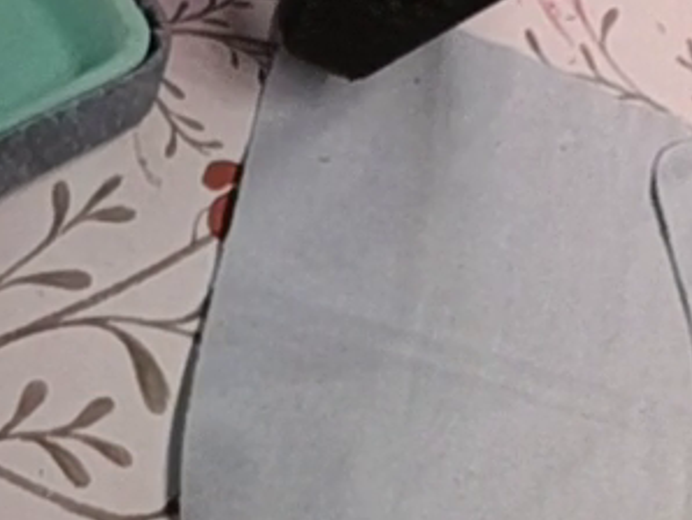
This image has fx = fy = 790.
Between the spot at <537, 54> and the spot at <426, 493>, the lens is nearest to the spot at <426, 493>.
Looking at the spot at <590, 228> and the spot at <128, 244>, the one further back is the spot at <590, 228>.
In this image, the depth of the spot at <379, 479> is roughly 0.109 meters.
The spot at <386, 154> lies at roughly 0.130 meters from the camera.
